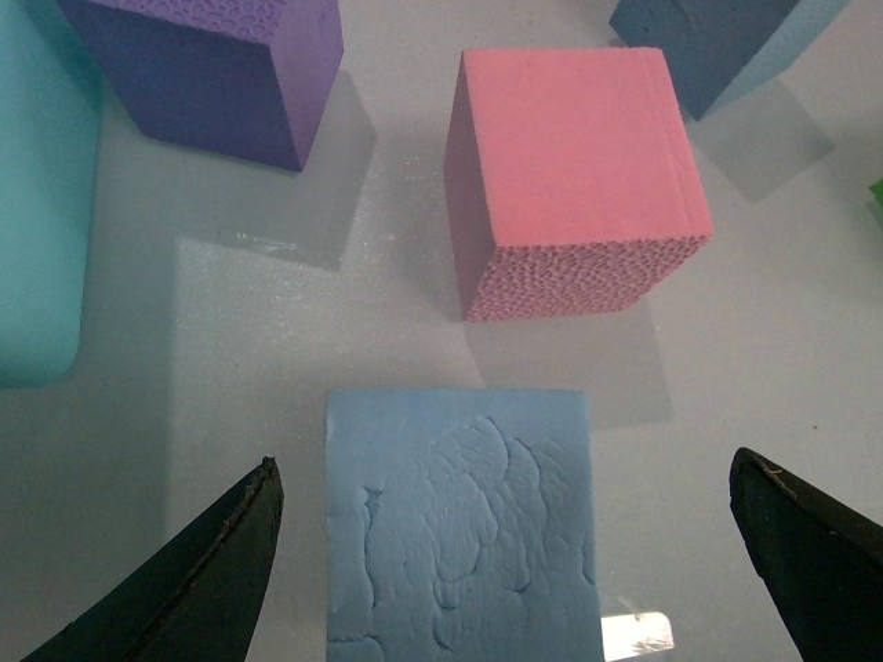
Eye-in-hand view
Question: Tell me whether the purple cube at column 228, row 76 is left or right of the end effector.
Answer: left

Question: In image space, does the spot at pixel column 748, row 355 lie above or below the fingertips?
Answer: above

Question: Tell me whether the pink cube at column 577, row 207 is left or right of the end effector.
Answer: right

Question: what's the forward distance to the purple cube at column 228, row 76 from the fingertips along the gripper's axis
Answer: about 3.9 inches

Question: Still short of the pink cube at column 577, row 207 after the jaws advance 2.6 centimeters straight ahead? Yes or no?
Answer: yes

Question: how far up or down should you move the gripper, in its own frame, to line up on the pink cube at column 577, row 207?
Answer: up: 1.1 inches

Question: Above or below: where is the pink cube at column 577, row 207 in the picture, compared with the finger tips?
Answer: above

